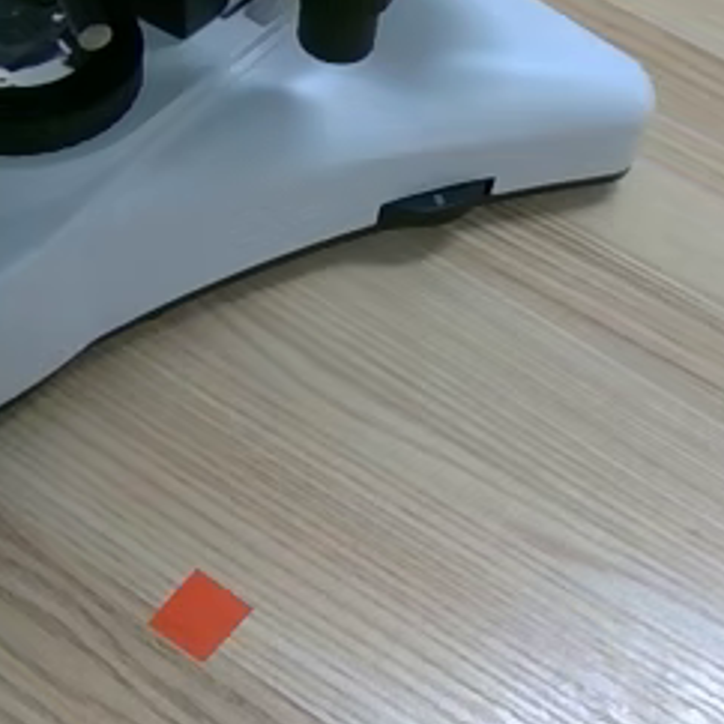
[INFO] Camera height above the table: 0.296 metres.
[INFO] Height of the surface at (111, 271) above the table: 0.044 metres.
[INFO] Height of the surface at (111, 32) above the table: 0.088 metres.
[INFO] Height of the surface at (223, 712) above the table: 0.000 metres.
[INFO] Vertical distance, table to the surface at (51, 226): 0.065 metres.
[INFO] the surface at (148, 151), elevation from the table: 0.069 metres.
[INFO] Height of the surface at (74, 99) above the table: 0.085 metres.
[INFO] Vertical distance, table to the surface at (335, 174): 0.042 metres.
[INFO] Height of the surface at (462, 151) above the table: 0.036 metres.
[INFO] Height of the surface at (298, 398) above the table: 0.000 metres.
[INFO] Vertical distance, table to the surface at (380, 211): 0.020 metres.
